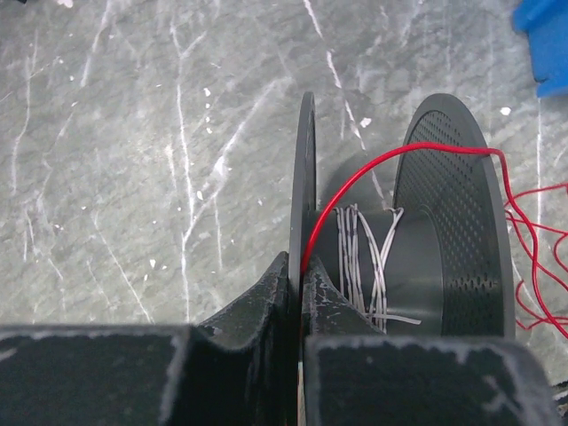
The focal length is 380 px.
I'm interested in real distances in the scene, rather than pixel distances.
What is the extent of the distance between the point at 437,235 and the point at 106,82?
0.29m

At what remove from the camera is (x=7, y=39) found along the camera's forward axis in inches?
12.90

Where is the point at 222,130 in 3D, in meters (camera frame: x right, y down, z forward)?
(-0.049, -0.066, 0.313)

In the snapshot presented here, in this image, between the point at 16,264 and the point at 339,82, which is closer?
the point at 339,82

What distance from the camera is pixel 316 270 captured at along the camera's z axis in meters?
0.12

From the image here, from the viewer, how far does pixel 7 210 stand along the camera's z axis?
0.33 meters

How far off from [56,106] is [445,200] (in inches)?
12.43

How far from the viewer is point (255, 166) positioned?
1.020ft

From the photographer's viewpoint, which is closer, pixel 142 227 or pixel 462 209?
pixel 462 209

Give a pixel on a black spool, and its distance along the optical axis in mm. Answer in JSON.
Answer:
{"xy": [448, 223], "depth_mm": 143}

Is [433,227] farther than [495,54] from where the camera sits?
No

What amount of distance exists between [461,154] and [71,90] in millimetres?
312

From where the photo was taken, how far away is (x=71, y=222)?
0.33 meters

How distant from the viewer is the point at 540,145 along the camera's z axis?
0.29 m

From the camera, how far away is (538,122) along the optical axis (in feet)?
0.95

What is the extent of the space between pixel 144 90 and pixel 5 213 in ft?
0.50

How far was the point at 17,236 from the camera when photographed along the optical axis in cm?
33.0

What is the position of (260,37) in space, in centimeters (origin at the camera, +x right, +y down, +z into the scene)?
(-1.8, -14.0, 30.8)
